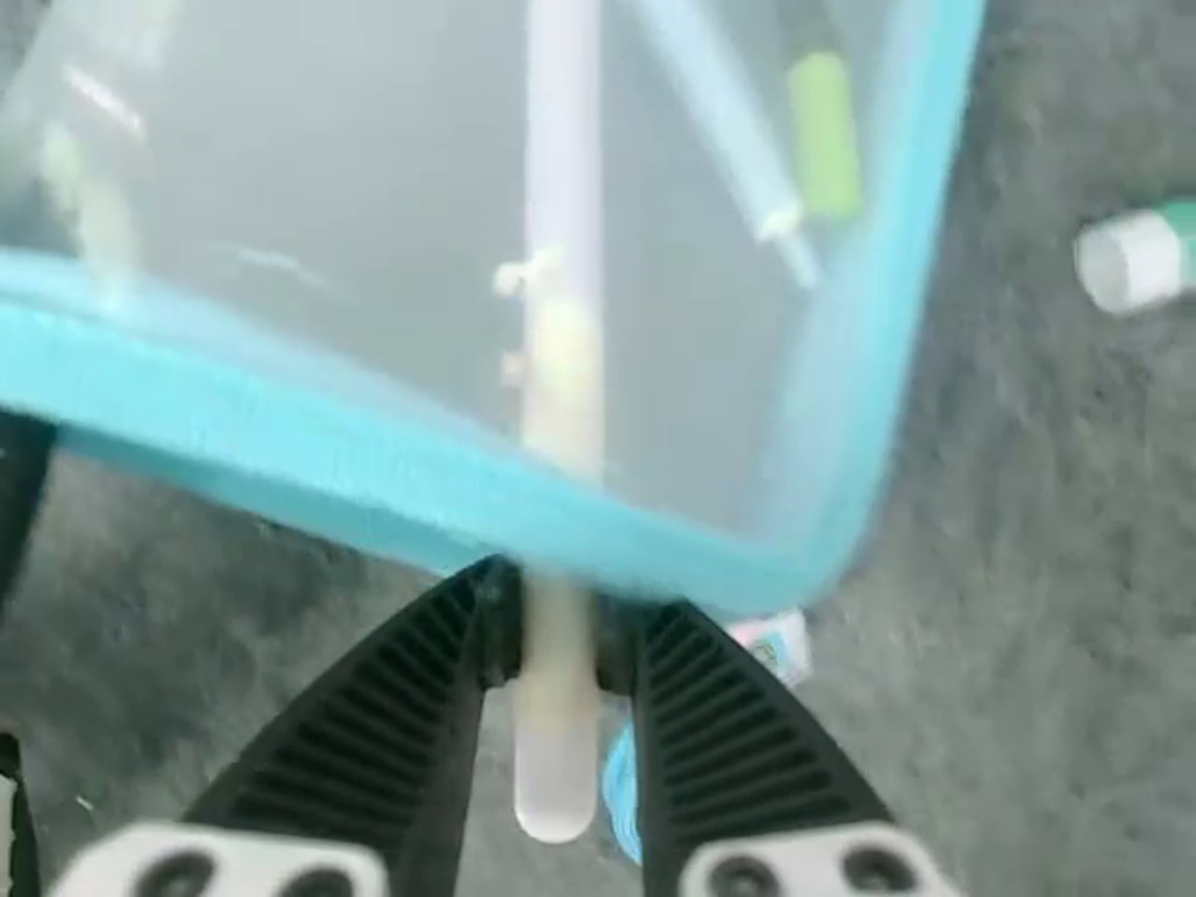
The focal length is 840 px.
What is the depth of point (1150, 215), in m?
0.18
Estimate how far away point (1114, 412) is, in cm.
20.9
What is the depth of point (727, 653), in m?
0.10
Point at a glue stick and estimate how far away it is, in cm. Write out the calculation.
Pixel: (1137, 258)
Edges: (1129, 213), (1155, 305)
Span in pixels = √((1155 − 1129)² + (305 − 213)²) = 96 px
Real span ≈ 2.2 cm
Distance = focal length × real span ÷ span in pixels = 840 × 2.2 ÷ 96 = 19.3 cm
